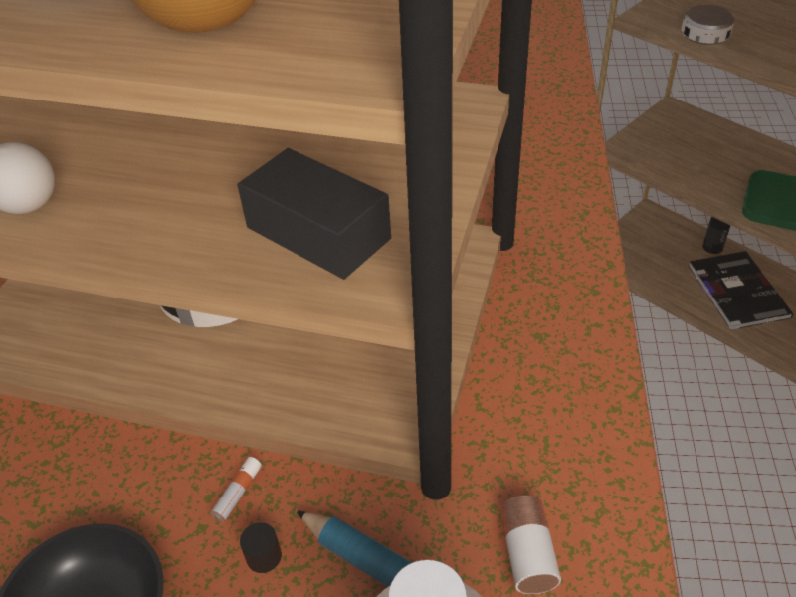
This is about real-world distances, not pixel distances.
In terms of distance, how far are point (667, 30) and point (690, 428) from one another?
2.463 ft

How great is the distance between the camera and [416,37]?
298mm

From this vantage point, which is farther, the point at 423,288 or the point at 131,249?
the point at 131,249

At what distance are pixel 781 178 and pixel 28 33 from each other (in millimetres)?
1560

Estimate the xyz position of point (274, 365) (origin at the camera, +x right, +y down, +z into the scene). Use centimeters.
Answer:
(-8.8, 4.8, 58.7)

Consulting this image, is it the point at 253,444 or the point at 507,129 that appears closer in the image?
the point at 253,444

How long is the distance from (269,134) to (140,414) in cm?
20.9

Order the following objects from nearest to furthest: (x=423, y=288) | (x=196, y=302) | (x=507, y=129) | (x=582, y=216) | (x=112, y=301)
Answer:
(x=423, y=288) → (x=196, y=302) → (x=507, y=129) → (x=112, y=301) → (x=582, y=216)

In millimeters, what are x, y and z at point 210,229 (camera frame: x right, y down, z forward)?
(-111, -41, 491)

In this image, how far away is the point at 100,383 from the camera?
1.912ft

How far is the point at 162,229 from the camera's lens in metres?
0.493

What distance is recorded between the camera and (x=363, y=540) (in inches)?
19.19

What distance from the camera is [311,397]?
1.857 ft

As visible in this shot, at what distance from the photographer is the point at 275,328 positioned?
2.007ft

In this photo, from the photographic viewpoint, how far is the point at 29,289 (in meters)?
0.653

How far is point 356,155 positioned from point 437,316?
173 mm

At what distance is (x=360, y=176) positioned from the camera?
0.520m
